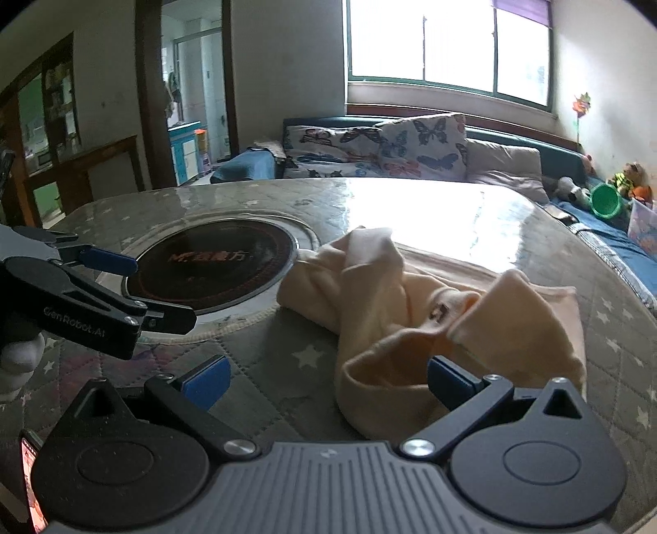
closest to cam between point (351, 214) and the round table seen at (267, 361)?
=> the round table seen at (267, 361)
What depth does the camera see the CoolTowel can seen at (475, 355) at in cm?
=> There isn't a CoolTowel can in this view.
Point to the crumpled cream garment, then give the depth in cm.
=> (410, 311), 22.4 cm
